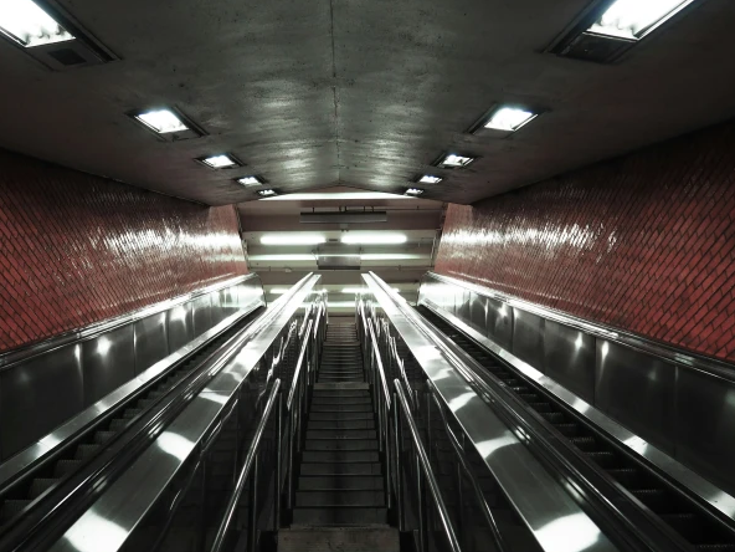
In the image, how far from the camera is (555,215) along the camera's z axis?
6573mm

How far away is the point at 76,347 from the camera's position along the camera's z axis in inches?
174

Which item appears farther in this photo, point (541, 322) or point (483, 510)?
point (541, 322)

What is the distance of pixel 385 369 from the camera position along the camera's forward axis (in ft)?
16.6

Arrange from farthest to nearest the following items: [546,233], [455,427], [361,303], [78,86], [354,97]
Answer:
[361,303] > [546,233] > [354,97] > [78,86] > [455,427]

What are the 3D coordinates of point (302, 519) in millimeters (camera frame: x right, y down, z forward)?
(-498, 1846, 4229)

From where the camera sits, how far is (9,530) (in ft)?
3.83

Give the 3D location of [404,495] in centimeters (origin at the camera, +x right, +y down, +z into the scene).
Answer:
(23, 138, 354)

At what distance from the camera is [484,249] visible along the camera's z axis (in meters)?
9.59

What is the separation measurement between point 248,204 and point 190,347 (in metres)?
7.24

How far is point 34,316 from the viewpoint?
4407mm

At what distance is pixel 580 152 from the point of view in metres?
5.17

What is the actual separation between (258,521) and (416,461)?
0.93 m

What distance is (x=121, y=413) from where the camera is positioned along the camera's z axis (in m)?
4.33

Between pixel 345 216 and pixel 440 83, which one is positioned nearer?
pixel 440 83

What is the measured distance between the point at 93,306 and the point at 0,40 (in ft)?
11.4

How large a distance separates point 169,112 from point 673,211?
12.4 ft

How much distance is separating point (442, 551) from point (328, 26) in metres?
2.44

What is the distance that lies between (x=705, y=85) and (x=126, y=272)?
5722 millimetres

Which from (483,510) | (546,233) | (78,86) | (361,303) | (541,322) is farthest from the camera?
(361,303)

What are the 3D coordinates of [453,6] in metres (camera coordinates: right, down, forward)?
(0.39, -1.22, 2.58)

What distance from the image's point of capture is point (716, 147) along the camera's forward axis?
392 centimetres

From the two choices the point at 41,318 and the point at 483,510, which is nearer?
the point at 483,510
